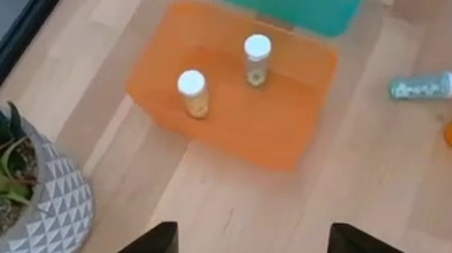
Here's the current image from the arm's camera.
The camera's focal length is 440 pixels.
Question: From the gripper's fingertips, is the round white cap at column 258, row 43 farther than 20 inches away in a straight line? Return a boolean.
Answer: false

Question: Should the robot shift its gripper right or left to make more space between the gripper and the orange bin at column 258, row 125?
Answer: left

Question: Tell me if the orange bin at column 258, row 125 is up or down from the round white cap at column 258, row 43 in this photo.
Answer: down

